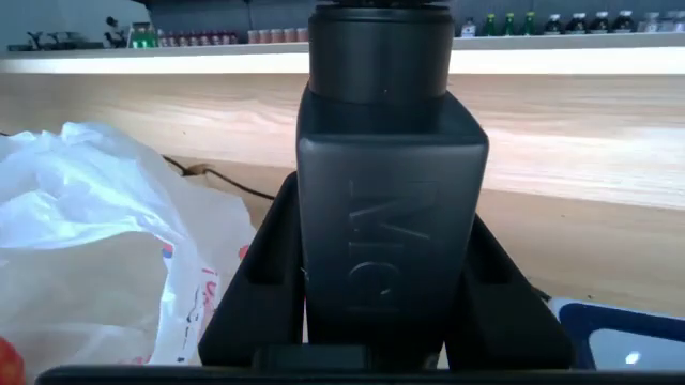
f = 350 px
[request] Now determine: the surface at [561, 143] or the surface at [412, 31], which is farther from the camera?
A. the surface at [412, 31] B. the surface at [561, 143]
[reply] B
[request] Now determine: the surface at [297, 27] or the surface at [387, 51], which is farther from the camera?
A. the surface at [297, 27] B. the surface at [387, 51]
[reply] A
[request] Now determine: the surface at [543, 88] or the surface at [234, 35], which is farther from the camera?
A. the surface at [234, 35] B. the surface at [543, 88]
[reply] A
[request] Say the depth of the surface at [149, 298].
A. 468 mm B. 276 mm
[reply] B
